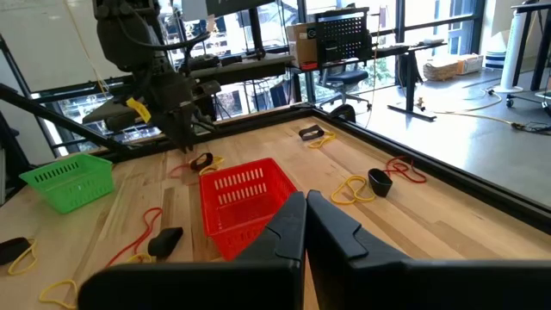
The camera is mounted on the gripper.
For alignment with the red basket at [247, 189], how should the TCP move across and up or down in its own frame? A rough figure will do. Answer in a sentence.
The sideways and vertical offset from the gripper's axis to the red basket at [247, 189] is 0.06 metres to the left and 0.15 metres down.

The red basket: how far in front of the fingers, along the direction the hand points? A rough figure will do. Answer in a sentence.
The remaining forward travel before the fingers are even with the red basket is 0.29 metres.

